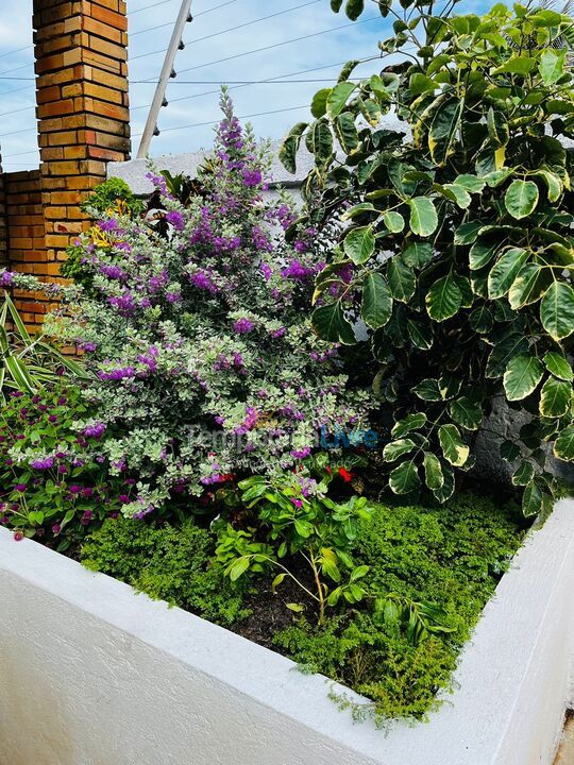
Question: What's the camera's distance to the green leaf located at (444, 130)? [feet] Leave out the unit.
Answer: 8.6

